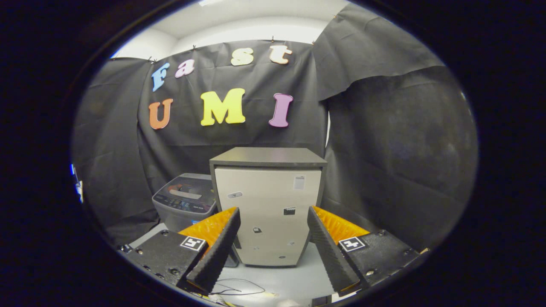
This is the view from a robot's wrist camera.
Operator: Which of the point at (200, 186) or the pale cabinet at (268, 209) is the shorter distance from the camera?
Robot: the pale cabinet at (268, 209)
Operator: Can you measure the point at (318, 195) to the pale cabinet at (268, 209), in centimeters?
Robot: 18.3 cm
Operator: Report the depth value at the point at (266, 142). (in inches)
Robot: 41.0 in
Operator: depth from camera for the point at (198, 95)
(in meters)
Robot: 0.871 m
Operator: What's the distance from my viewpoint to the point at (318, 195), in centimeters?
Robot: 43.9 cm
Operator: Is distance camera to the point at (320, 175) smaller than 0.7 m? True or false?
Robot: true
